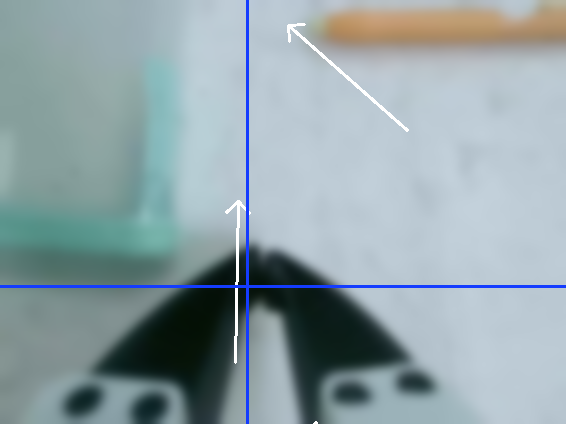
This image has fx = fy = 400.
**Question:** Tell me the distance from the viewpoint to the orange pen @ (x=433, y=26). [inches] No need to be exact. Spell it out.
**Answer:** Seven inches.

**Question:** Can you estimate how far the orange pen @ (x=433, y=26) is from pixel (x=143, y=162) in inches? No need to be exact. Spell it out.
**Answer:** Six inches.

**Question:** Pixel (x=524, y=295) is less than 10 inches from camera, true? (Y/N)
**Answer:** Y.

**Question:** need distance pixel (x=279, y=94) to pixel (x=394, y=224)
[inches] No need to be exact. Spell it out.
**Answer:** Three inches.

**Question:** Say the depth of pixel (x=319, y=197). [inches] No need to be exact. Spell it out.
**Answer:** Seven inches.

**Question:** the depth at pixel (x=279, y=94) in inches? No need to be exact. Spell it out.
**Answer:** Seven inches.

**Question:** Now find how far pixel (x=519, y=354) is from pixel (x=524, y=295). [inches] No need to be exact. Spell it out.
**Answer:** One inch.

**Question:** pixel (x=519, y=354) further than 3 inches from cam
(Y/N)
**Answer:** Y.

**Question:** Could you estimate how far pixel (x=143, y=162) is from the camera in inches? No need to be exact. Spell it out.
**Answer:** Seven inches.

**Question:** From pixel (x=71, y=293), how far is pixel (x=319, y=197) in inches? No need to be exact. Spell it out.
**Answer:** Four inches.

